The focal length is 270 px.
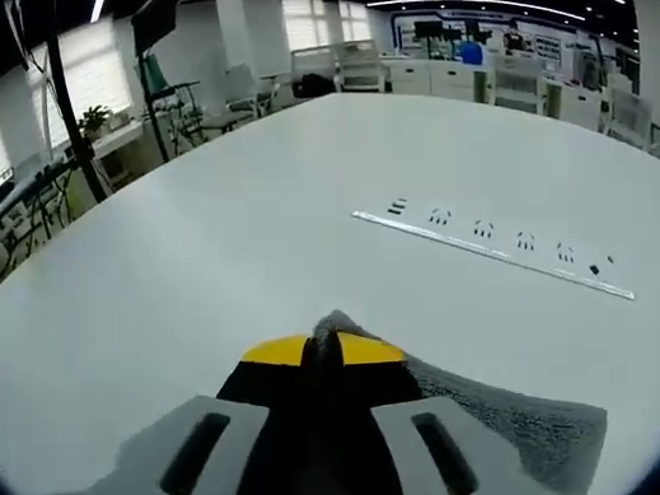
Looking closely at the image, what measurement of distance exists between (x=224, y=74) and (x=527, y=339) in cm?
387.5

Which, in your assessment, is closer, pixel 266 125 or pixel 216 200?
pixel 216 200

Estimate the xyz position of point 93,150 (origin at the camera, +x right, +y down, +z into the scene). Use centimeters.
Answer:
(-63.4, -23.7, 47.7)

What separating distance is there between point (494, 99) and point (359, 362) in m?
2.472

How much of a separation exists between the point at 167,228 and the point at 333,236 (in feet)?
0.645

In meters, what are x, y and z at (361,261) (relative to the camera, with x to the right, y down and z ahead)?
(0.024, 0.011, 0.203)

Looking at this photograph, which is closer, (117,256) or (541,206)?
(541,206)

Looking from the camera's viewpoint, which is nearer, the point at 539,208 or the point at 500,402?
the point at 500,402

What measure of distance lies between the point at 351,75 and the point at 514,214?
256.7 centimetres

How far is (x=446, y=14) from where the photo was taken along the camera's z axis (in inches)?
157.70

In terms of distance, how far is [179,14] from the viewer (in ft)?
8.671

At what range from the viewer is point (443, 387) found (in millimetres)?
113

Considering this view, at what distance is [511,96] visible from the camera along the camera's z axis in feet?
5.198

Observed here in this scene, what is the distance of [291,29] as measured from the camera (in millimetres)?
3901

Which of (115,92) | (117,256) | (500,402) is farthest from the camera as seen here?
(115,92)

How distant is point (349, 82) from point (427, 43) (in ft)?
10.660

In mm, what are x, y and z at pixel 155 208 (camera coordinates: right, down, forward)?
(-244, -49, 318)

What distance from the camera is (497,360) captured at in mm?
124

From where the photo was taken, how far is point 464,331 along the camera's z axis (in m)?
0.144

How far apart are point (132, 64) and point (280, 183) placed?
4628 mm

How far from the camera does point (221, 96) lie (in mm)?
3007

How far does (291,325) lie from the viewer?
0.544 feet

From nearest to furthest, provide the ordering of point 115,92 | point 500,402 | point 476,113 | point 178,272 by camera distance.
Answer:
point 500,402
point 178,272
point 476,113
point 115,92
